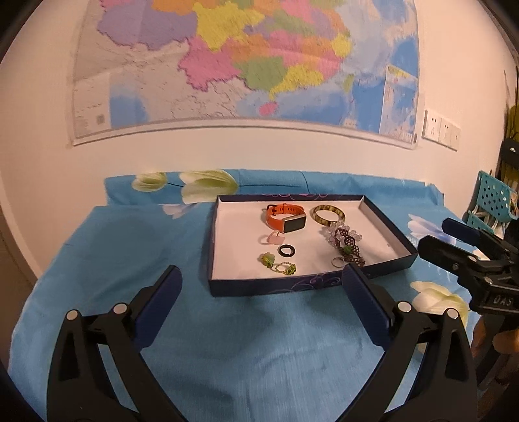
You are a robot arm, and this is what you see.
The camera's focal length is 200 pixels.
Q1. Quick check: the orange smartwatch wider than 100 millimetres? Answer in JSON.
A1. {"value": false}

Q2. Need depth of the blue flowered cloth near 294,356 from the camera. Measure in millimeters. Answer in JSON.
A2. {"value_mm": 148}

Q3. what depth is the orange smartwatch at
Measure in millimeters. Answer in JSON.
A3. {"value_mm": 305}

